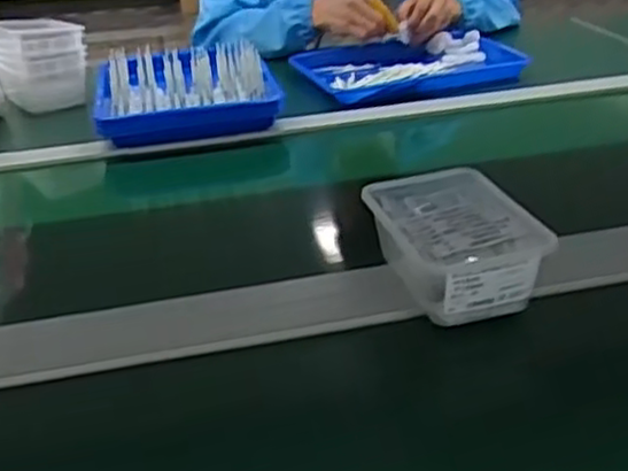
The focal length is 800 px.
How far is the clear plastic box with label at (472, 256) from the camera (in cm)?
70.1
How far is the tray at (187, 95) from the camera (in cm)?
112.9
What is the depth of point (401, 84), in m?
1.288
